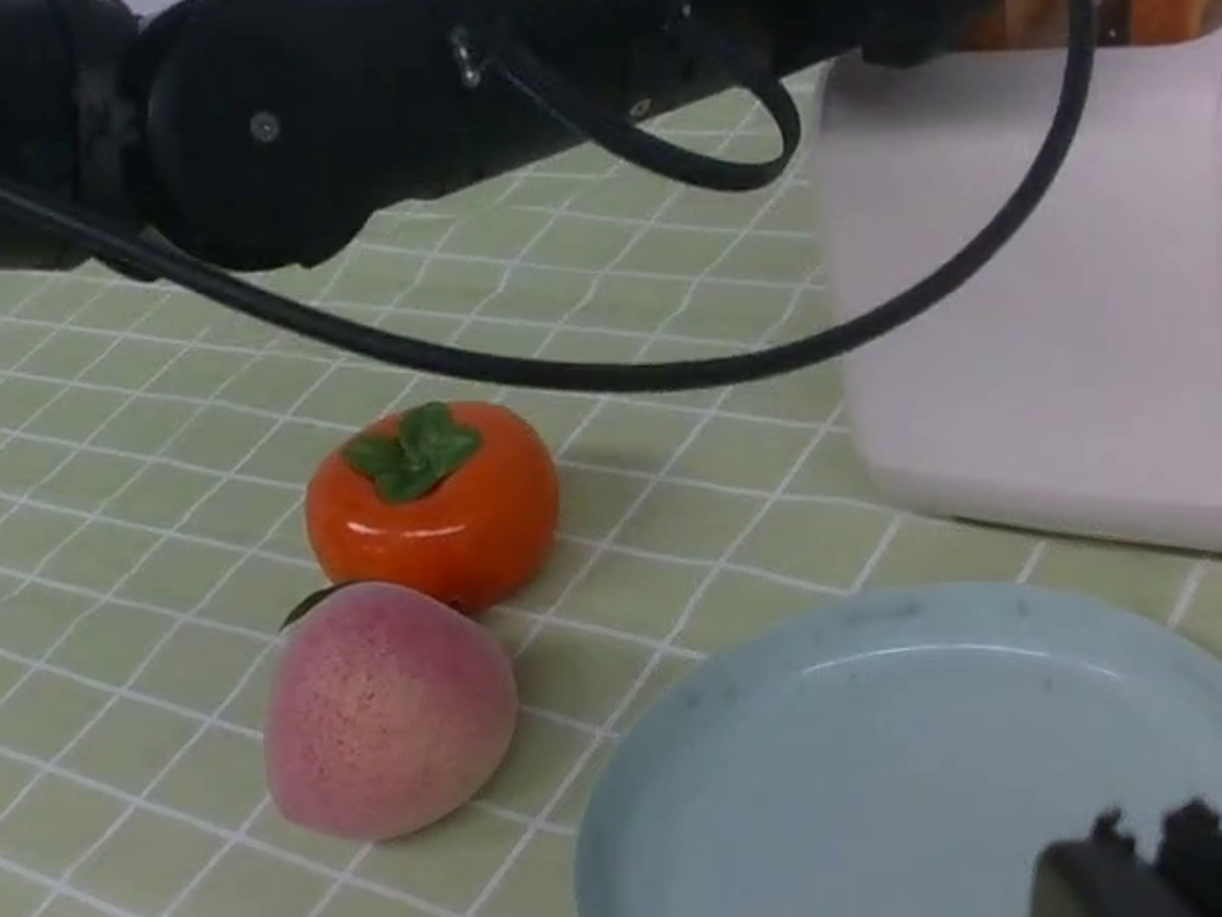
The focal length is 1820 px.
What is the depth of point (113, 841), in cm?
61.9
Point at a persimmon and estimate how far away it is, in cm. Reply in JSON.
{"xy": [436, 488], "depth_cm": 60.9}
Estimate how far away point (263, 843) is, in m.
0.594
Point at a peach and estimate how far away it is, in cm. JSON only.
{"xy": [390, 725], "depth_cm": 52.7}
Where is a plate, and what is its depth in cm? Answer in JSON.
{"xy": [845, 785], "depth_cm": 52.2}
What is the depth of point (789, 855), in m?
0.509
